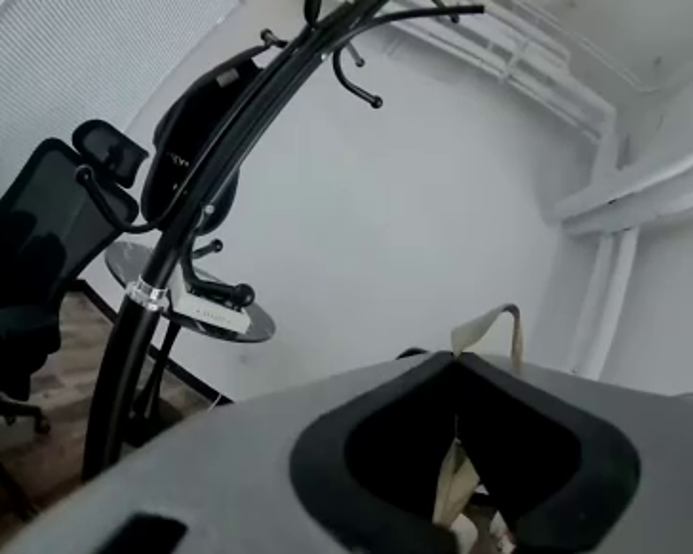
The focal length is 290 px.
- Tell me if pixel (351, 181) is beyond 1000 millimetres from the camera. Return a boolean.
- True
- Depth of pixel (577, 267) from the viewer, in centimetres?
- 152.1 centimetres
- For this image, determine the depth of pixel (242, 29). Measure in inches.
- 70.8 inches
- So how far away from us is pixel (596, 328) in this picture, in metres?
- 1.161 metres
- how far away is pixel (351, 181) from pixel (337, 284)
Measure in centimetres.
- 63.7 centimetres
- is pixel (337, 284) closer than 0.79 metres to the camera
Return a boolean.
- False
